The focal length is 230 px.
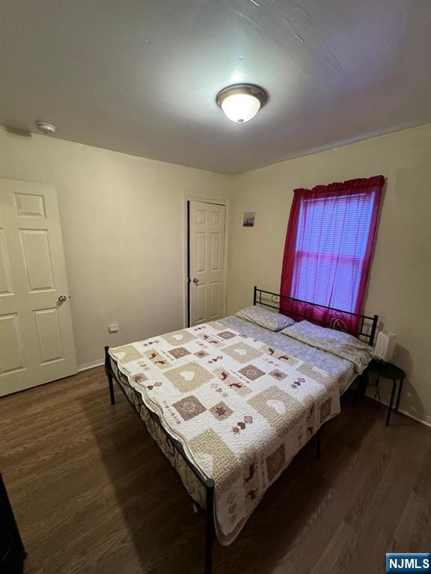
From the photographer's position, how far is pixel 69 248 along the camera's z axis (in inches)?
99.5

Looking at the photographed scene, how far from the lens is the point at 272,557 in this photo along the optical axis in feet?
3.93

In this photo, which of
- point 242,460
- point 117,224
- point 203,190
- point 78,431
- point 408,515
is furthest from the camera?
point 203,190

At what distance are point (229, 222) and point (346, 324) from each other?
2287mm

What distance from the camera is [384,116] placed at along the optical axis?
176 centimetres

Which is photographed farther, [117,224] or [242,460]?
[117,224]

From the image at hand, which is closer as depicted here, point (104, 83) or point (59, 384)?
point (104, 83)

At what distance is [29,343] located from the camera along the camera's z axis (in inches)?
93.1

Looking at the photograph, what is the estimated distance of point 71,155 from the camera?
2.37 meters

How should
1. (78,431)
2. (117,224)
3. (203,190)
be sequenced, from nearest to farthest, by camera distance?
(78,431) < (117,224) < (203,190)

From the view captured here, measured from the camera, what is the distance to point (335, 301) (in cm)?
255

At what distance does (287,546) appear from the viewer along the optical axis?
4.06 feet

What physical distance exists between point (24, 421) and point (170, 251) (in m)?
2.33

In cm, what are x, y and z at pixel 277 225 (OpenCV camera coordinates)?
(83, -83, 310)

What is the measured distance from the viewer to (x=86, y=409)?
2.16m

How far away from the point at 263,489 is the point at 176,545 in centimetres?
57

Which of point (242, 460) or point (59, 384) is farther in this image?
point (59, 384)

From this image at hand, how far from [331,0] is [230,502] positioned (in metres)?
2.16

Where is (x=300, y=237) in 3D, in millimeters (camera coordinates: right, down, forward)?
(1035, -606, 2801)

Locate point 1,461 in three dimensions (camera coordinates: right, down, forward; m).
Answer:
(-1.54, 1.26, 1.66)

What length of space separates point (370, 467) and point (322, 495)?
47 centimetres

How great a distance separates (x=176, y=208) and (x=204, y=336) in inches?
72.5

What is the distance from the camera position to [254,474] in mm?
1147
